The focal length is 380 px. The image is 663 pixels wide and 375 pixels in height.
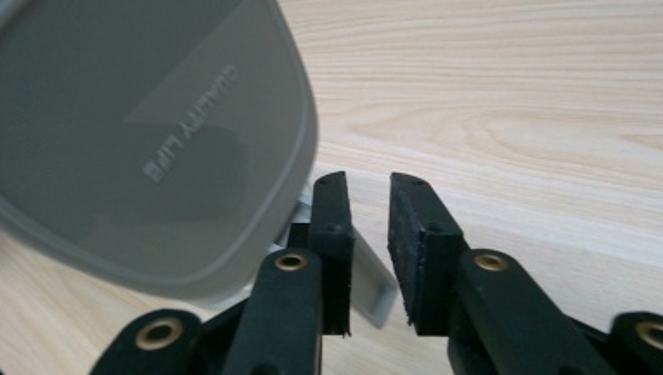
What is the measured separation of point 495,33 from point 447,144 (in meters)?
0.11

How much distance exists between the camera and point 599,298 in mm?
159

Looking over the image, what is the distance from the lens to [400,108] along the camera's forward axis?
0.867ft

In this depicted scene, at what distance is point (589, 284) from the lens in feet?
0.54

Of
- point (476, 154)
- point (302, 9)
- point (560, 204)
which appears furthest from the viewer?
point (302, 9)

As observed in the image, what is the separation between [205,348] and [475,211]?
0.562 ft

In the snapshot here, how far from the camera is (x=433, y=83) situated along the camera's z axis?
26.5 centimetres

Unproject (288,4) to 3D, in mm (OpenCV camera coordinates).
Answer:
(-48, -206, 416)

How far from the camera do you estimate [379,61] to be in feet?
0.99

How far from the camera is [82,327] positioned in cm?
25.8

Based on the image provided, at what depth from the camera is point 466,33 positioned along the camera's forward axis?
282 mm

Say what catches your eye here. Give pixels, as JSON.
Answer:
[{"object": "grey lid", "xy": [132, 120]}]

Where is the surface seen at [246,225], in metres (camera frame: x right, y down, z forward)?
(-0.027, 0.012, 0.120)

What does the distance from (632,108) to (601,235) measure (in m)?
0.08

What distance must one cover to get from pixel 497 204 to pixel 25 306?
347mm

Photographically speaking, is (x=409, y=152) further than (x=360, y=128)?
No

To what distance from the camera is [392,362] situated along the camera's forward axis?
0.17 m

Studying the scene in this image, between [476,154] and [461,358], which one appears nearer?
[461,358]
